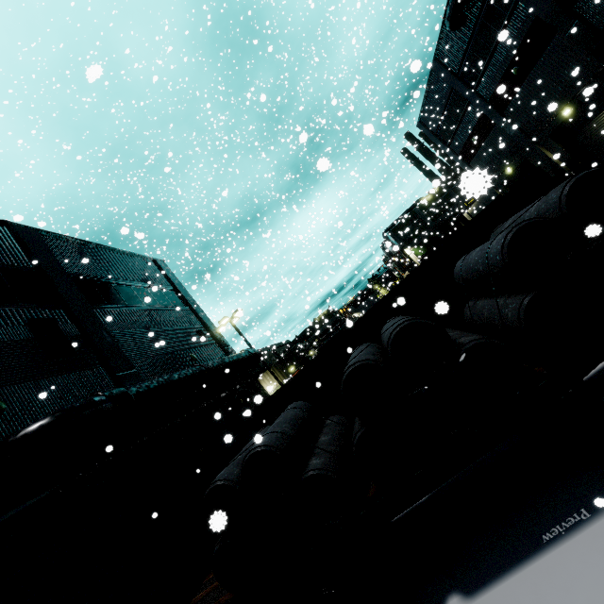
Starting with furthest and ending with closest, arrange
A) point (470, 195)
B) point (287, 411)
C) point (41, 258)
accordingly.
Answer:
point (41, 258) > point (287, 411) > point (470, 195)

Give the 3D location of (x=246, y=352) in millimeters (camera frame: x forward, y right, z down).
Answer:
(17094, -3125, 2858)

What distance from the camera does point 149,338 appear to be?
13.7 metres

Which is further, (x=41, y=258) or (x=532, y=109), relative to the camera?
(x=532, y=109)

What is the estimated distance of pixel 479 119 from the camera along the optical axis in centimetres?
2495

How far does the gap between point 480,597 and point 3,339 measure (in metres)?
12.0

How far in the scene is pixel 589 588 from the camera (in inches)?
121

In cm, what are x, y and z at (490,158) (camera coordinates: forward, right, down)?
(2736, 1706, -1304)

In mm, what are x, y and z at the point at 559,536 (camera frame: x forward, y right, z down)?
(3686, 3138, 2862)

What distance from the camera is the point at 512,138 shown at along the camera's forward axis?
23656 mm

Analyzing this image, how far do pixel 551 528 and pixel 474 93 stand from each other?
94.7 ft

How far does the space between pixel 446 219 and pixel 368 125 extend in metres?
76.2

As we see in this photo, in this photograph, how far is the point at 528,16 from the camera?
54.5 feet

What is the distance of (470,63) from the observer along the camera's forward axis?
22.0 metres

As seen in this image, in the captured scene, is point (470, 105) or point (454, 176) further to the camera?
point (454, 176)

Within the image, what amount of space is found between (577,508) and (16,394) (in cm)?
1157

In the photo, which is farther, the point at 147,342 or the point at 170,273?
the point at 170,273

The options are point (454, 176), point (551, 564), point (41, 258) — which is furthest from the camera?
point (454, 176)

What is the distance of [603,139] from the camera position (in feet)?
61.0

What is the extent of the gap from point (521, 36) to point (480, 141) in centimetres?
962

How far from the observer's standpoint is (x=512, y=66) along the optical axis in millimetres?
19422

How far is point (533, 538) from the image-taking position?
3885 mm

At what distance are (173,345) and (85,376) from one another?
501 cm
